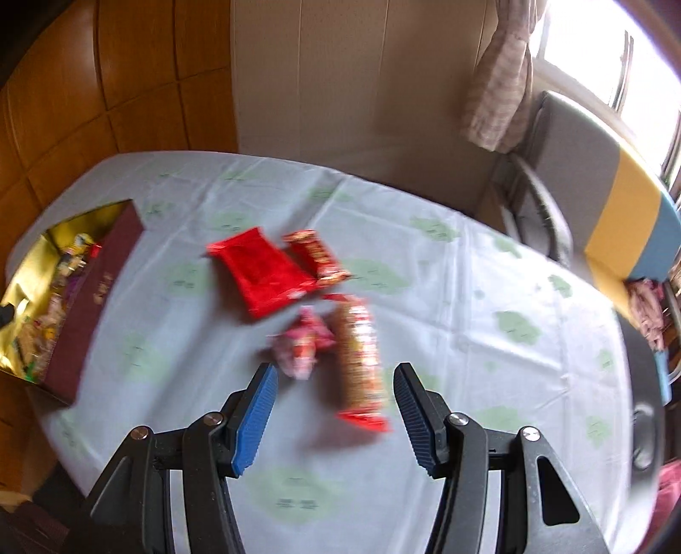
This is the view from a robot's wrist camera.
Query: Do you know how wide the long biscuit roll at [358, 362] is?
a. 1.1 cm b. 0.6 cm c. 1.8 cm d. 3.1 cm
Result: d
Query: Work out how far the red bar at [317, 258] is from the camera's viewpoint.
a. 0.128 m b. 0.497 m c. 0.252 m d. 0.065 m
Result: c
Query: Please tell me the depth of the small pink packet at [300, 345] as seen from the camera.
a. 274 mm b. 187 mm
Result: b
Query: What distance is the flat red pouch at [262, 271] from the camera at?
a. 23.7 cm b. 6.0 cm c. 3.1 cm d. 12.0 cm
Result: a
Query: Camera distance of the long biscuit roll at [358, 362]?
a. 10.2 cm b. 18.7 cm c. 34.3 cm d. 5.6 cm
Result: b
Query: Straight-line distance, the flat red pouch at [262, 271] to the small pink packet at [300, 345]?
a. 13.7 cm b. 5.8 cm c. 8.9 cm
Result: c
